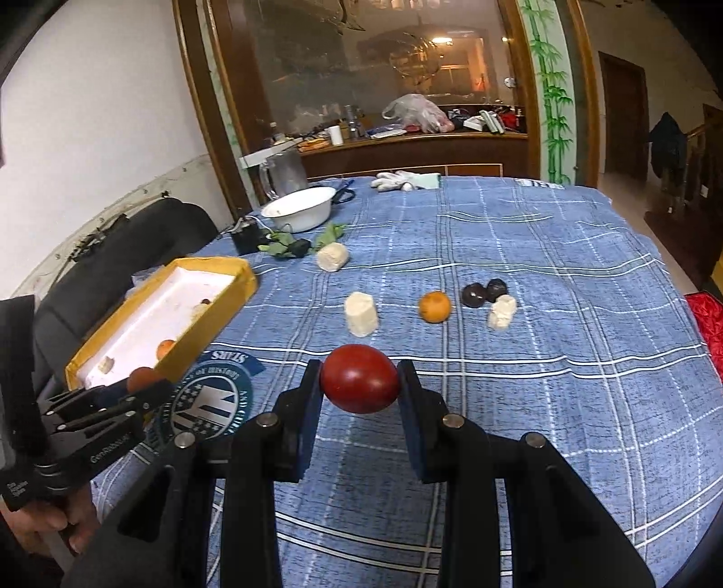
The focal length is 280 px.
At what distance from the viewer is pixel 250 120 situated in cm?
107.9

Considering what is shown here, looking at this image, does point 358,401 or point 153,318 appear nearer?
point 358,401

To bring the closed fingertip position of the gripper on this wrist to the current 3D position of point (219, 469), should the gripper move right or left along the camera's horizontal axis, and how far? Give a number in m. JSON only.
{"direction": "left", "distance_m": 0.042}

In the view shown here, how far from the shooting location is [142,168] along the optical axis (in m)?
1.016

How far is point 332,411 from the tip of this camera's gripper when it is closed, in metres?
0.101

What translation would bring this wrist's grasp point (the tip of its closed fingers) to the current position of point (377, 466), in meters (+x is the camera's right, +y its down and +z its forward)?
(0.013, 0.080, 0.039)

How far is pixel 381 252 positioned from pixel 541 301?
0.223 meters

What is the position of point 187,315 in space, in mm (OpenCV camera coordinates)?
(-258, 26, 366)

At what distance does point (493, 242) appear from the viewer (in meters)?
0.359

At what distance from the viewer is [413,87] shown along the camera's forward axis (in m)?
0.842

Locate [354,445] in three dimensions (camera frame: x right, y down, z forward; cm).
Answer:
(-0.2, 10.7, 18.4)

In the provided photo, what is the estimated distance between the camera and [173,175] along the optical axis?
1.206m

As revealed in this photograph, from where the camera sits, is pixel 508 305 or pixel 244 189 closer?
pixel 508 305

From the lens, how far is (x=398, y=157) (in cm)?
87.6

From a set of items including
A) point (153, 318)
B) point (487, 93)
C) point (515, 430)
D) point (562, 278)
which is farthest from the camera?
point (487, 93)

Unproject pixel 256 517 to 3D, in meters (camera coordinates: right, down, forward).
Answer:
(-0.022, 0.047, 0.043)

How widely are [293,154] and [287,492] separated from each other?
616 millimetres

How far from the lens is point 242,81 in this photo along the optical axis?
957 millimetres

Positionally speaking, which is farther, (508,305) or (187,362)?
(187,362)

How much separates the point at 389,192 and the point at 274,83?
3.518 ft

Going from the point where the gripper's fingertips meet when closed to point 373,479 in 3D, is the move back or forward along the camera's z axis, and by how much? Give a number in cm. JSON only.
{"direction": "forward", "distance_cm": 3.1}

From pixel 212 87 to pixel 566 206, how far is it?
165.7 centimetres

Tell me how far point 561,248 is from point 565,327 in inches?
6.50

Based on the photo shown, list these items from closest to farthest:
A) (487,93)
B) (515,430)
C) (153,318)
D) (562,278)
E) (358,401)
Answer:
(358,401) < (515,430) < (562,278) < (153,318) < (487,93)

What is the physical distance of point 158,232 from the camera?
100.4 centimetres

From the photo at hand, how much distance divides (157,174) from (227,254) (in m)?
1.181

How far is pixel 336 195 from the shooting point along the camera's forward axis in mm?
641
